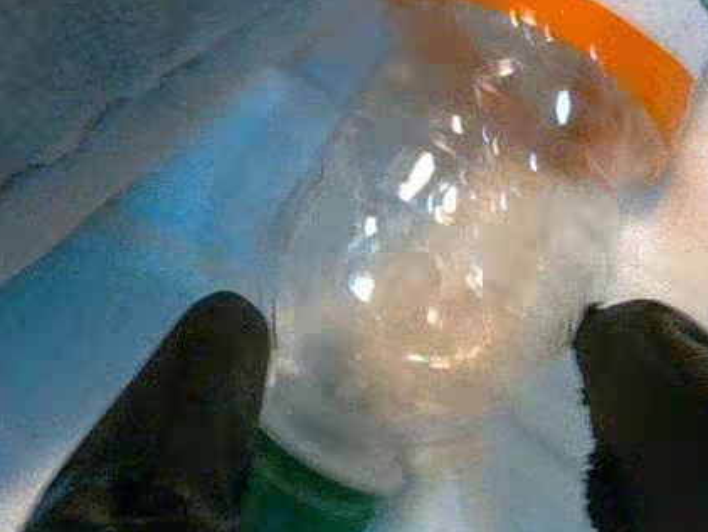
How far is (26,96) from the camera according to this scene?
6.5 centimetres

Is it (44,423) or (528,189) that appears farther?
(44,423)

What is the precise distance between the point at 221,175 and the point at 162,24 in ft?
0.23

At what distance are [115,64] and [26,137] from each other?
11 millimetres

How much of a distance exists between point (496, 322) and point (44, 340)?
9.4cm

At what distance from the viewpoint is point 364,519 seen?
118 mm

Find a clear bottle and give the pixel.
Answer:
(485, 229)

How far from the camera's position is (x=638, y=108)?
9.9cm

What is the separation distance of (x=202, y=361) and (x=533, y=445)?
64 millimetres

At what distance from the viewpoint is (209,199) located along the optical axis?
140 mm

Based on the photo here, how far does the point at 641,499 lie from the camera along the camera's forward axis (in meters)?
0.07

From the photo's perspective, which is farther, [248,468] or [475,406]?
[475,406]

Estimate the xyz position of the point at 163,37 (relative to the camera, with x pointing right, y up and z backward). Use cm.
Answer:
(-1.9, 2.3, -7.1)

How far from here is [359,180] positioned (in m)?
0.11

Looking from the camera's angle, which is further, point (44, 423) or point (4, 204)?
point (44, 423)

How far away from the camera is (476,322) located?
0.354 ft

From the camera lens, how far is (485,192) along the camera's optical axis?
0.341ft

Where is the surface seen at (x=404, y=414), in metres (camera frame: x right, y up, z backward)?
(0.008, -0.025, -0.115)
